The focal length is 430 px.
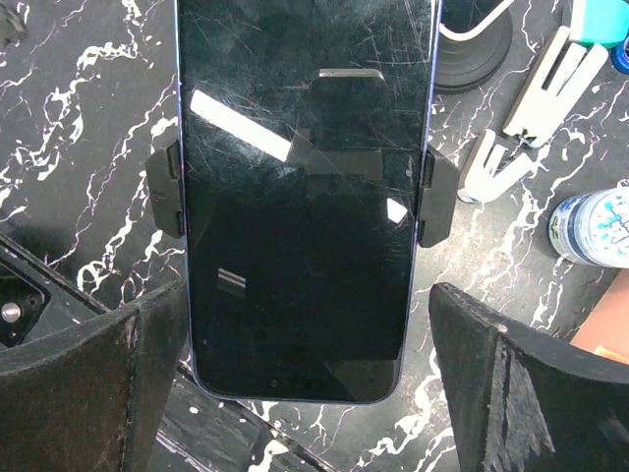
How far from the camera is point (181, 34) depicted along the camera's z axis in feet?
0.373

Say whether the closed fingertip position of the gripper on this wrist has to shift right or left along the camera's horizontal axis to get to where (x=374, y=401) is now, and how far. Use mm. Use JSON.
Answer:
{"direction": "right", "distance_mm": 23}

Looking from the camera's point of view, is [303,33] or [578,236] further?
[578,236]

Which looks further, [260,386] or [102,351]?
[260,386]

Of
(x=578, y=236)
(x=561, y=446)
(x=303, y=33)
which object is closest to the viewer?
(x=561, y=446)

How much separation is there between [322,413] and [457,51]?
1.205 ft

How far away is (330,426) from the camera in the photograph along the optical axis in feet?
1.362

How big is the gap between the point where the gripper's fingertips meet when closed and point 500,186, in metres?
0.291

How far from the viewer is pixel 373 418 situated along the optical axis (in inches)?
16.17

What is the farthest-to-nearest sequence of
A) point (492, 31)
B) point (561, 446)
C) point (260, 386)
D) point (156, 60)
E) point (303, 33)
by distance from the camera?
point (156, 60)
point (492, 31)
point (260, 386)
point (303, 33)
point (561, 446)

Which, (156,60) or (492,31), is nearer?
(492,31)

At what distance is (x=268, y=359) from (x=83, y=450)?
0.204ft

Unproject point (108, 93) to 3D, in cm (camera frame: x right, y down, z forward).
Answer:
(-21.0, -14.5, 44.3)

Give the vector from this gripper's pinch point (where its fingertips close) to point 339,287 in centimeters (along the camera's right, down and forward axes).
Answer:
(1.0, -0.3, -1.9)

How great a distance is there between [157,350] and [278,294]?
1.49 inches

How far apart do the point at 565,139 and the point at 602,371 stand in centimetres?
39.5

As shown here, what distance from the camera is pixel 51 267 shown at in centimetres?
44.8

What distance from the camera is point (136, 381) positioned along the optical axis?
10.8 centimetres

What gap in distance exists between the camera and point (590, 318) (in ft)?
1.264

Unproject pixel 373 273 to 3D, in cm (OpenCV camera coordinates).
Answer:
(1.8, 1.1, 12.8)

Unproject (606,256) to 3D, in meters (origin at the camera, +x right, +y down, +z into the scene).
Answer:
(0.230, 0.016, 0.324)

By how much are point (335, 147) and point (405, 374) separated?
340 millimetres

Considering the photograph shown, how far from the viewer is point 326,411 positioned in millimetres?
416

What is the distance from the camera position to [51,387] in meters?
0.076

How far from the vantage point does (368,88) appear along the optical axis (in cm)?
11.5

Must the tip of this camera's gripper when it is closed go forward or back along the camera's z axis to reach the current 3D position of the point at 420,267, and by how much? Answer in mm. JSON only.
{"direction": "forward", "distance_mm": 258}

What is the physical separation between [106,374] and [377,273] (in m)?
0.075
